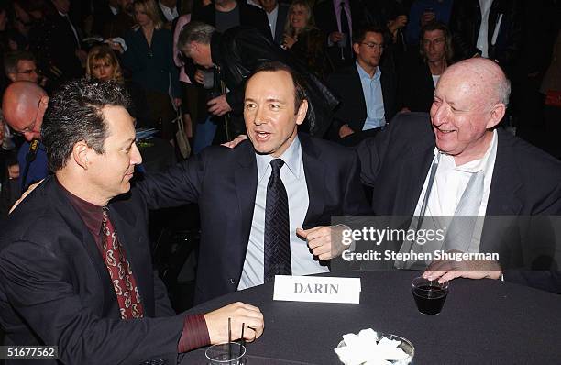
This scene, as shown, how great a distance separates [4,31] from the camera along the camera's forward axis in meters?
7.89

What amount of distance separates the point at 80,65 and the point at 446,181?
562 cm

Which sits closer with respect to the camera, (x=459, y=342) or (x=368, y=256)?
(x=459, y=342)

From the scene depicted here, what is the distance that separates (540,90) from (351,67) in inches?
108

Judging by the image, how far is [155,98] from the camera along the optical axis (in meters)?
5.88

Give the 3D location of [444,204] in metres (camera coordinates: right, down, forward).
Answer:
(0.78, 0.11, 2.96)

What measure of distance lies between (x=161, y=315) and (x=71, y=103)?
956mm

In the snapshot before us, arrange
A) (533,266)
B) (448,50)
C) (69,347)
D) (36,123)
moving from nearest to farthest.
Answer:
1. (69,347)
2. (533,266)
3. (36,123)
4. (448,50)

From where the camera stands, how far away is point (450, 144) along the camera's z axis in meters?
2.88

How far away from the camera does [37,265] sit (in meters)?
1.97

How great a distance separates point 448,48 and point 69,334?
4965 millimetres

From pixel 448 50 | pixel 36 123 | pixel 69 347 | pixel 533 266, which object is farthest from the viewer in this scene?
pixel 448 50

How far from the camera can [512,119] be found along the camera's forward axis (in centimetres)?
715

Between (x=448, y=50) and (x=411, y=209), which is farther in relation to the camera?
(x=448, y=50)

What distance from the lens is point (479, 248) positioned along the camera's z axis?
2801mm

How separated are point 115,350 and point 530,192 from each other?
1.89 m

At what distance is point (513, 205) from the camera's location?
279 cm

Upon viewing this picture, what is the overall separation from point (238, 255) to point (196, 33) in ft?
9.00

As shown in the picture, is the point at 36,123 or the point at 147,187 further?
the point at 36,123

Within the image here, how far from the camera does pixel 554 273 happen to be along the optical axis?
2633 mm

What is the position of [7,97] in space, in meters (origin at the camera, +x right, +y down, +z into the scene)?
(-1.76, -0.55, 4.03)

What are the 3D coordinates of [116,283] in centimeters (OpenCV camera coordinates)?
(-59, 37, 226)

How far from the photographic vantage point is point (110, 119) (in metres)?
2.18
